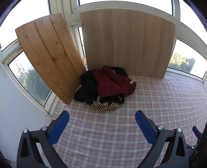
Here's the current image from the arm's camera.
**Give the 3D distance separating point (134, 98) and the maroon garment at pixel (111, 82). Give it in inches. No need to be exact. Leave out the unit.**
5

**What's the as-the-crow-flies distance from point (106, 58) to the checked worktop at pixel (161, 103)? Give it in inches. No need to be exact. Leave out the unit.**
15

**Which is nearer in depth, point (167, 111) or point (89, 27)?**
point (167, 111)

**What's the distance from my viewpoint to the maroon garment at pixel (111, 82)? Give it in inches. No need to be exact. Leave out the unit.**
14

**Has the checked worktop at pixel (161, 103) got more than 7 inches of space between it and the camera?**
yes

**What depth does the camera see point (165, 99) at? Give it in inches. No need to be exact. Leave out the unit.**
13

